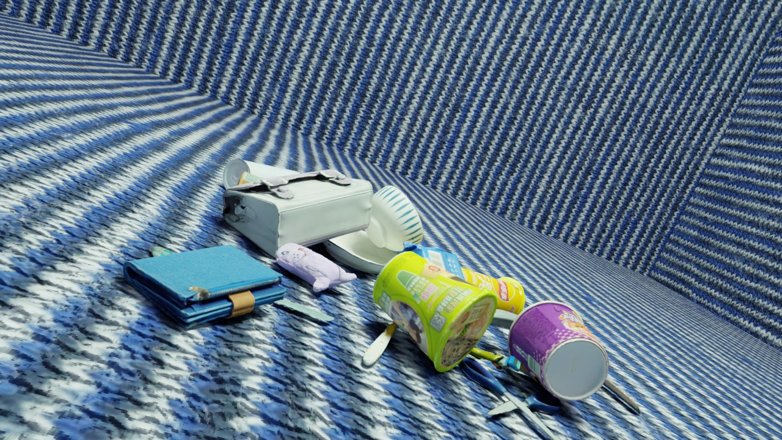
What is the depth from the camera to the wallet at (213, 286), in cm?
57.6
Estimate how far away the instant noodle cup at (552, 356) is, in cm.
71.4
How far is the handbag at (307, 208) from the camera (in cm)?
88.4
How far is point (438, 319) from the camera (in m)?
0.622
